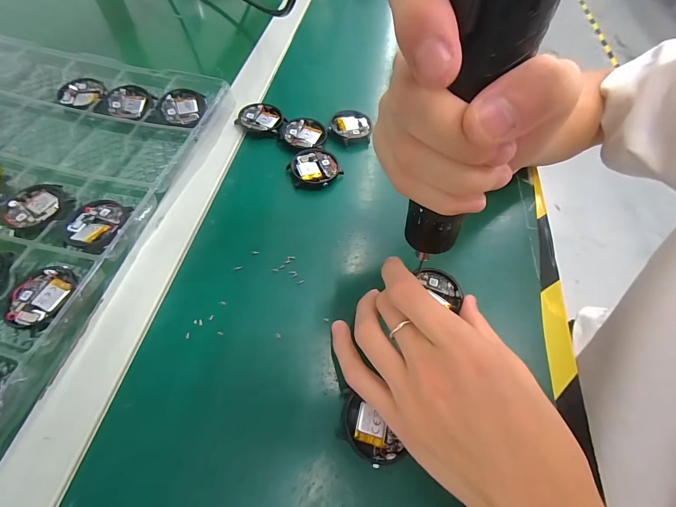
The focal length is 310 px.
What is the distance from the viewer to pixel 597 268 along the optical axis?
132.6 cm

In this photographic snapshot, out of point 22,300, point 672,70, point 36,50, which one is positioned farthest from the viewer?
point 36,50

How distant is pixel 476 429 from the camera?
143 millimetres

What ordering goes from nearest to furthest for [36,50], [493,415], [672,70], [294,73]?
[493,415] < [672,70] < [36,50] < [294,73]

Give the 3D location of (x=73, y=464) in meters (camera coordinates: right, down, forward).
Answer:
(-0.147, 0.117, 0.171)

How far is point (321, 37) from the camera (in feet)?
2.018

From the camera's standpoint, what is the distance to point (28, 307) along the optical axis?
0.206 metres

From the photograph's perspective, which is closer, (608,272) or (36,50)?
(36,50)

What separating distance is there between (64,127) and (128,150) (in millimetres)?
77

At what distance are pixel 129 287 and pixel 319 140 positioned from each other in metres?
0.213

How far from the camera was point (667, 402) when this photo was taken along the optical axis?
236 mm

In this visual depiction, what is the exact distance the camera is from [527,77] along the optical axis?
10.4 cm

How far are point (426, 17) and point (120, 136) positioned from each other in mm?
322

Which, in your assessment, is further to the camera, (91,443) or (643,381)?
(643,381)

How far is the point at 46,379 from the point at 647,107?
48.4 centimetres

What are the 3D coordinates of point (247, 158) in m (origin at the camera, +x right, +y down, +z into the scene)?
(-0.090, -0.094, 0.305)

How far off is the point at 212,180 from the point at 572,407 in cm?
33.5

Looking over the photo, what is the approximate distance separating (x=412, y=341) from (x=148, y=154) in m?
0.289

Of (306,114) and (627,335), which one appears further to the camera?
(306,114)

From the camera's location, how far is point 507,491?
0.141 meters

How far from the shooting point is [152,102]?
1.070 ft

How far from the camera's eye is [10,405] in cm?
18.1

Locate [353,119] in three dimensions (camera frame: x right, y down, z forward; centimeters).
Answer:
(1.7, -14.5, 33.3)
